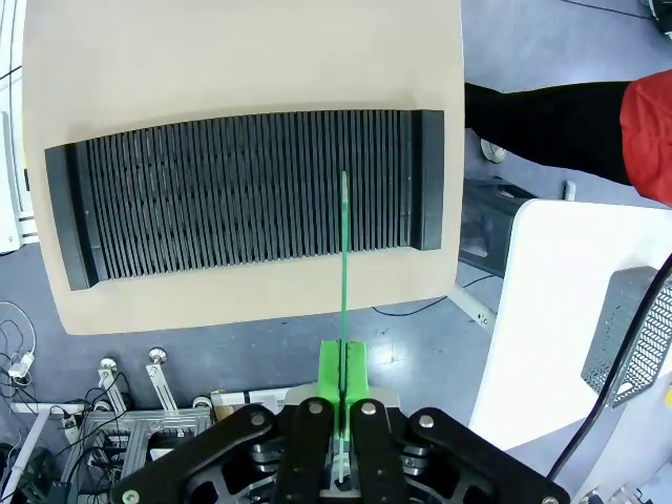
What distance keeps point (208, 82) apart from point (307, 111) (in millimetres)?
125

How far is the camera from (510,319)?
0.623 meters

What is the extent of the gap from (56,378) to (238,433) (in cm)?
186.2

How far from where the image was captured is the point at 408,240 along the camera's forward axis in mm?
488

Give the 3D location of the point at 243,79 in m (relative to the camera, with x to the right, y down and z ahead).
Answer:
(-0.109, -0.217, 0.400)

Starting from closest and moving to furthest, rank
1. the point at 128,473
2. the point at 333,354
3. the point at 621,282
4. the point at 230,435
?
1. the point at 230,435
2. the point at 333,354
3. the point at 621,282
4. the point at 128,473

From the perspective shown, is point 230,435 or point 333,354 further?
point 333,354

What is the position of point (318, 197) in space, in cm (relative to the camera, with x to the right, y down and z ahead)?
(-2.0, -7.7, 44.9)

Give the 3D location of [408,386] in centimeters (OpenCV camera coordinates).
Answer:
(37.6, 63.3, 181.2)

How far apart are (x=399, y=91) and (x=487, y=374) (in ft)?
1.751

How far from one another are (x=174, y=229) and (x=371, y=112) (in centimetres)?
27.3

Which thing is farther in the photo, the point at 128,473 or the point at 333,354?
the point at 128,473

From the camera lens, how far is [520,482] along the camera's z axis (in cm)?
7.4

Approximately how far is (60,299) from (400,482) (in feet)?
1.762

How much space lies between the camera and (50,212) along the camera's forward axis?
0.391m

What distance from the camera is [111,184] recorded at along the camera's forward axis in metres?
0.384

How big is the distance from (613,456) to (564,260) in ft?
13.263

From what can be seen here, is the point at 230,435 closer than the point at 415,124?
Yes

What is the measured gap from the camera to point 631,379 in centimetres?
68.8

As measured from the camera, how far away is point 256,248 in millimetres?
454

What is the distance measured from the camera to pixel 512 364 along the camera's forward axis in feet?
2.188

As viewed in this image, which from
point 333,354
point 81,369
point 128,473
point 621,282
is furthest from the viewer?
point 81,369

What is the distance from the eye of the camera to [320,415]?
0.334 ft
